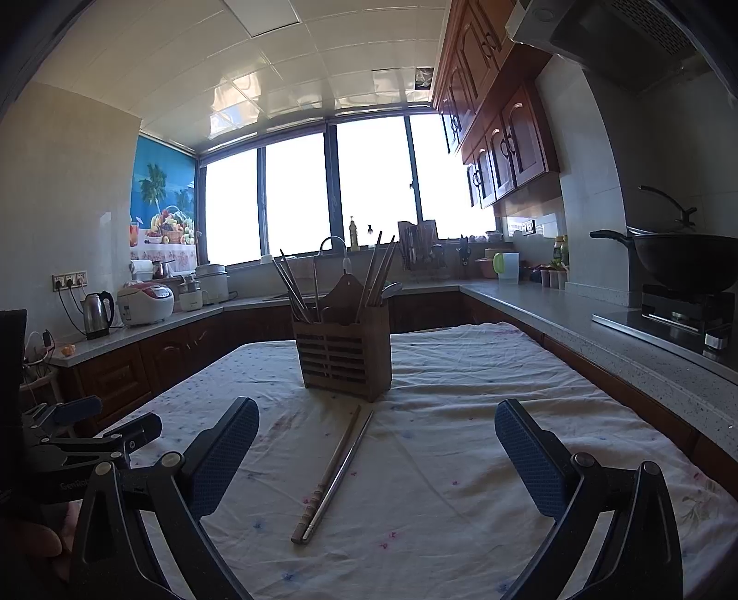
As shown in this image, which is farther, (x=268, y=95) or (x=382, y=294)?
(x=268, y=95)

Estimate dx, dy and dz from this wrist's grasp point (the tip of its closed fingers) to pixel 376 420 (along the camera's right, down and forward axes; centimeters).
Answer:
(0.0, 9.6, 22.0)

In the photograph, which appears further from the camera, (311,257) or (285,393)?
(311,257)

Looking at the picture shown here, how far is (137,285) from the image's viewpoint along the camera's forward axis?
1.085 metres

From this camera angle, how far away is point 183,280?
1.800 metres

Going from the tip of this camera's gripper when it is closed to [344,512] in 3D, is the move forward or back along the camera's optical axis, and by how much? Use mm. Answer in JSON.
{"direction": "forward", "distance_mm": 66}

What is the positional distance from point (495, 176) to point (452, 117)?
62.3 cm

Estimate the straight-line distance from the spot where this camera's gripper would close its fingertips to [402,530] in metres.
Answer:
0.135

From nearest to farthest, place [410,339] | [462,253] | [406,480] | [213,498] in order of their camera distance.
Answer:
1. [213,498]
2. [406,480]
3. [410,339]
4. [462,253]

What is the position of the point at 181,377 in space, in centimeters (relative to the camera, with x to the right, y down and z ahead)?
(-97.8, 30.7, 117.6)

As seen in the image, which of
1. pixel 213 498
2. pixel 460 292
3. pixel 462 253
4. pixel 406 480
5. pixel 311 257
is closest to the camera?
pixel 213 498

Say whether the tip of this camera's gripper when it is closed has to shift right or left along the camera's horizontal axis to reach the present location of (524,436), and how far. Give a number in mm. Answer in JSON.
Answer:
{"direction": "right", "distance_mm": 50}

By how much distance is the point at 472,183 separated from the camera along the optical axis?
1.827 meters

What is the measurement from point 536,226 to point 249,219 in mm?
2259

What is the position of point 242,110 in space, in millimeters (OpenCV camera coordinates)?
(-1034, -1618, 1605)

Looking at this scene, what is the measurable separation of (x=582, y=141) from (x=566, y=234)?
2.082ft

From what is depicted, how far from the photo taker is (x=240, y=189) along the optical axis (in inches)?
86.55

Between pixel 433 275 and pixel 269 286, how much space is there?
1255mm

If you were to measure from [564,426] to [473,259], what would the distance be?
5.662 feet

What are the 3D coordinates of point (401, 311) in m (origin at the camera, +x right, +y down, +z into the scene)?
(0.140, -0.028, 1.525)

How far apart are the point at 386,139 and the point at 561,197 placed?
4.994 ft

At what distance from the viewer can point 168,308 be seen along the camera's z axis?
3.977ft

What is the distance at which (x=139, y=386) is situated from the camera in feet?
2.904

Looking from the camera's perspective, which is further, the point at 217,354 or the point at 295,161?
the point at 295,161

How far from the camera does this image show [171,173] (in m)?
1.743

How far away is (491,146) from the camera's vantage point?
1.278 metres

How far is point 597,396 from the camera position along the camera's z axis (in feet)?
0.968
